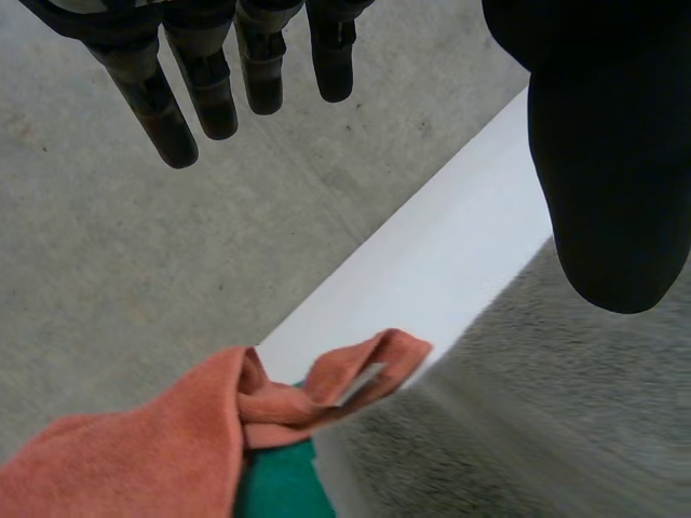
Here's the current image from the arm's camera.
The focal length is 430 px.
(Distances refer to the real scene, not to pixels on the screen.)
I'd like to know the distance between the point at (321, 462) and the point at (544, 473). ~12.5 cm
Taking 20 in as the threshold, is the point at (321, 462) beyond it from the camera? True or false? False
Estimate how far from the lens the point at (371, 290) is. ~48.6 cm
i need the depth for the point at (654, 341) ~20.5 cm
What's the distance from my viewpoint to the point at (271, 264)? ~63.1 cm
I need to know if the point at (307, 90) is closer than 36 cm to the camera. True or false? False
